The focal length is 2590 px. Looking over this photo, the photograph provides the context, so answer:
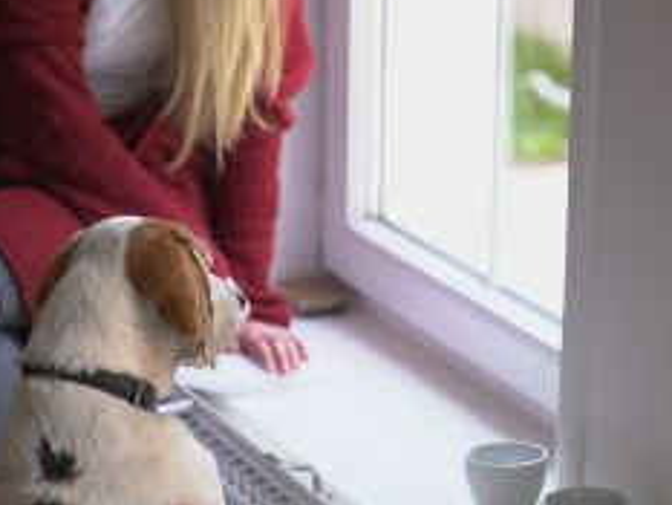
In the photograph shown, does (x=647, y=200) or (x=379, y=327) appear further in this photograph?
(x=379, y=327)

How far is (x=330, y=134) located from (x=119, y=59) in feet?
1.17

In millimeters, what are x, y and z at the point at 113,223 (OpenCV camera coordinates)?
(-188, -25, 2191)

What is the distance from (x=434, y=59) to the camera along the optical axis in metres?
3.08

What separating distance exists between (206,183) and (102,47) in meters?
0.20

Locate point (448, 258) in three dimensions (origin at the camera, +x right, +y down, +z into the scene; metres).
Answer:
(0.13, 0.01, 3.07)

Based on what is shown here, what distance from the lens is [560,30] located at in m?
2.73

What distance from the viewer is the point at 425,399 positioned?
2.91 meters

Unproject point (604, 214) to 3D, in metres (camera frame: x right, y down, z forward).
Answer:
(0.24, -0.03, 2.36)

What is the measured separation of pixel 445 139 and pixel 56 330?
39.2 inches

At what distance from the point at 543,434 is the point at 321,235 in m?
0.67

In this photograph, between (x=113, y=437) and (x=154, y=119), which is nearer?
(x=113, y=437)

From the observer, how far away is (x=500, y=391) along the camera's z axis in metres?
2.89

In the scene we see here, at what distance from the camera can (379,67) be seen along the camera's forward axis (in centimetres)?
322

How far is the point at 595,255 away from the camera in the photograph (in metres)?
2.39

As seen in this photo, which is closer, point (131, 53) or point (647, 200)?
point (647, 200)

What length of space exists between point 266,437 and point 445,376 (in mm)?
313

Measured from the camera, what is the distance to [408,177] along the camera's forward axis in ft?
10.5

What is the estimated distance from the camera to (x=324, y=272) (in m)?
3.35

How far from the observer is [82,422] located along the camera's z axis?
211 centimetres

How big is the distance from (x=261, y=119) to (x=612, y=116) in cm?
79
